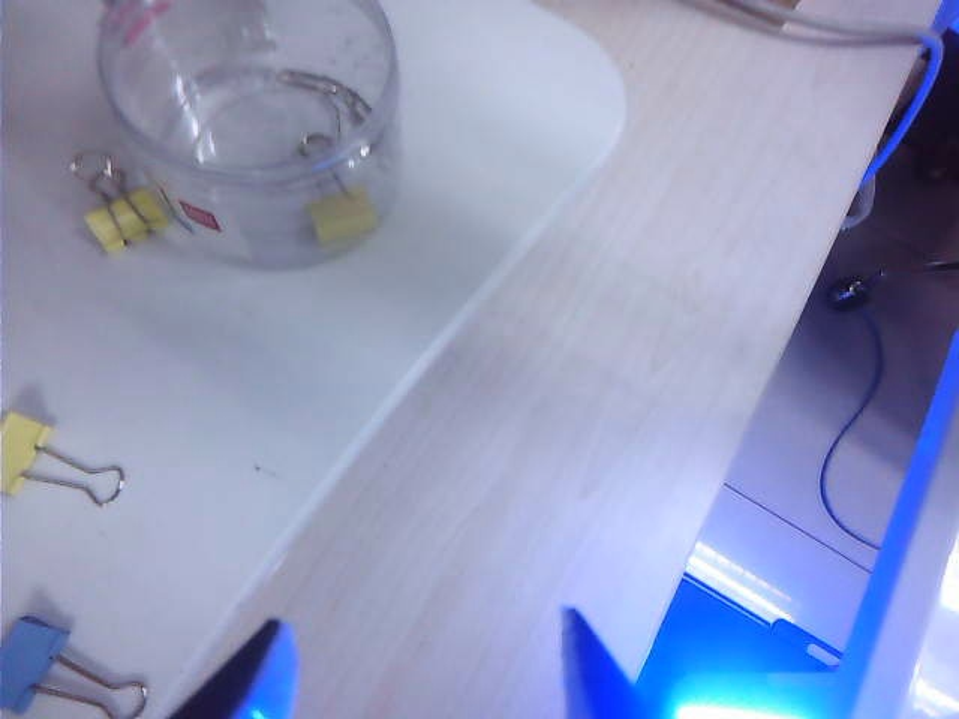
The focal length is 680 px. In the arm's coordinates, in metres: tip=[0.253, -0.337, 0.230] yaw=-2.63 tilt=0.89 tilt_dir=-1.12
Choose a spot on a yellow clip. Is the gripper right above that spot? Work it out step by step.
Yellow clip: pixel (345, 216)
Where the gripper would land: (425, 636)
Gap right in the image ~ -0.039 m
Gap up in the image ~ 0.148 m
Image right, in the arm's axes = (cos(yaw), sin(yaw)) = (cos(-2.63), sin(-2.63)) = (-0.872, -0.490)
Image up, in the arm's axes = (-sin(yaw), cos(yaw)) = (0.490, -0.872)
Move = gap right * image right + gap up * image up = -0.039 * (-0.872, -0.490) + 0.148 * (0.490, -0.872) = (0.107, -0.110) m
Goal = tip + move = (0.253, -0.337) + (0.107, -0.110) = (0.360, -0.447) m
Length of the move = sqrt(0.107**2 + (-0.110)**2) = 0.153 m
Lined up (within 0.02 m)? 0.153 >= 0.02, so no
